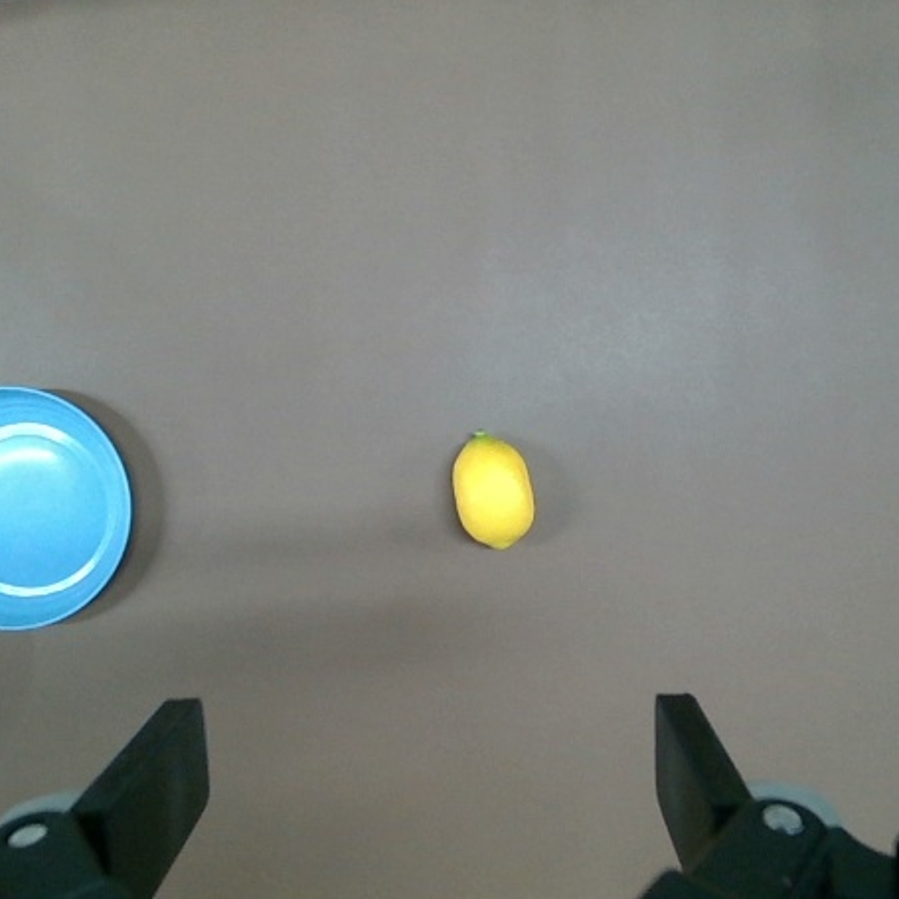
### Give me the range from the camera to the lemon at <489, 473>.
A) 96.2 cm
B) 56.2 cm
B

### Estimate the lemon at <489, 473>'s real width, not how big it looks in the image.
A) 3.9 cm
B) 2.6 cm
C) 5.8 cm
C

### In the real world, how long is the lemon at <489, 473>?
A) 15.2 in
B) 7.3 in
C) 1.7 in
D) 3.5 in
D

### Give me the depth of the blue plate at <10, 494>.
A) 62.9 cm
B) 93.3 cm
A

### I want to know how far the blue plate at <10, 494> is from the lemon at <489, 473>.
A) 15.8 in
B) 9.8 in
A

